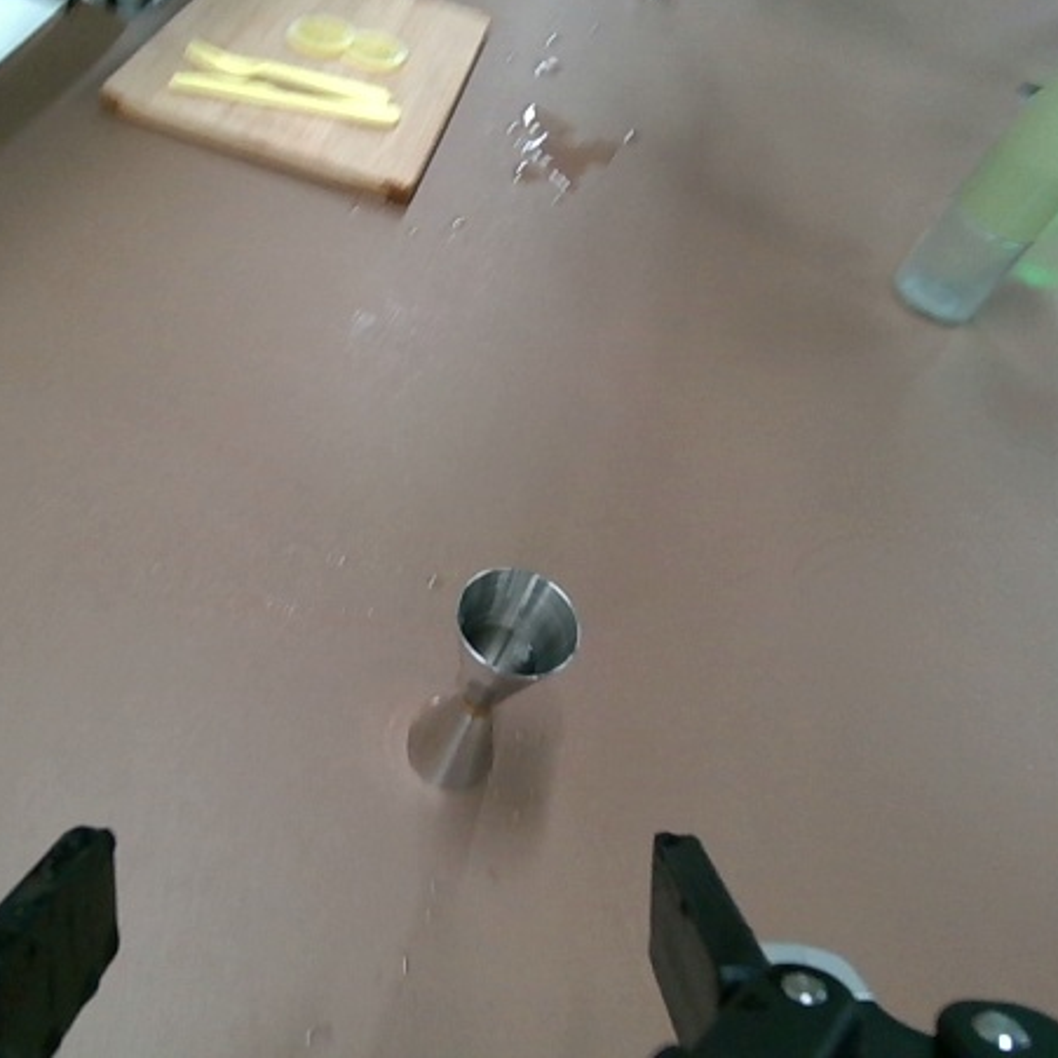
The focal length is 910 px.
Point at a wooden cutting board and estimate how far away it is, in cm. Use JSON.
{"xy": [390, 132], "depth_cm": 70.7}
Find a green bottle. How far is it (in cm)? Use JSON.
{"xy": [1035, 165], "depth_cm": 64.6}
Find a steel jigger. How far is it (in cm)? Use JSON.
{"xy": [496, 681], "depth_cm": 33.4}
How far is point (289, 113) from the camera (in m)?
0.694
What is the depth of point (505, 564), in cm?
49.9
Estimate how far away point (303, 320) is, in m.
0.582
